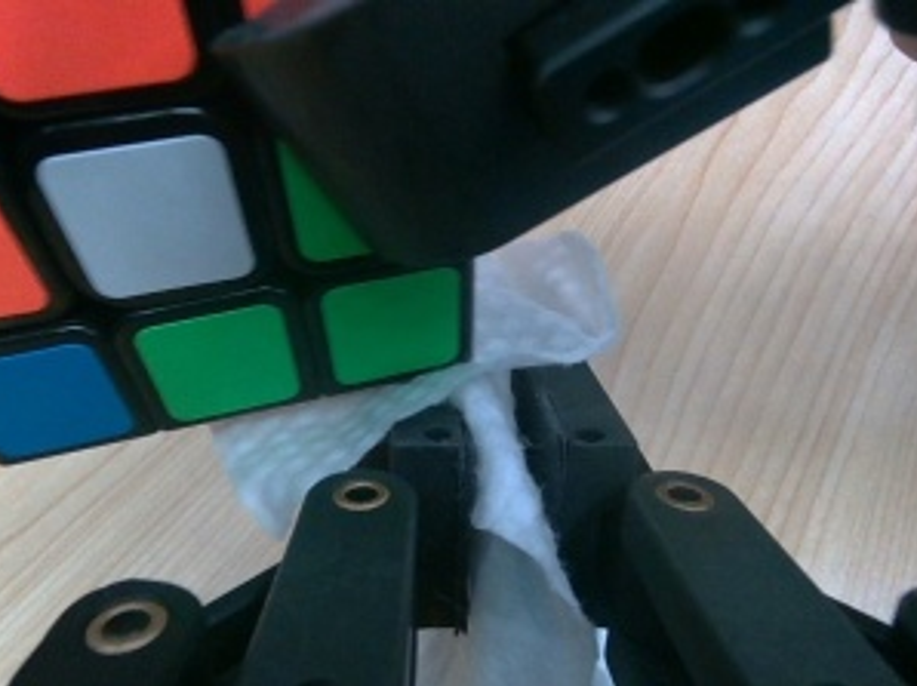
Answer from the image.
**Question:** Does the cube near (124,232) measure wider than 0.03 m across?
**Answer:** no

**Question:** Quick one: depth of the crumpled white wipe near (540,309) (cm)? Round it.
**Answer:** 11 cm

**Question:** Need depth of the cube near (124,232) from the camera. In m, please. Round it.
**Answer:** 0.05 m

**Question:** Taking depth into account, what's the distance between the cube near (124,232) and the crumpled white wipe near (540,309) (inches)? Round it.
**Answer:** 3 in

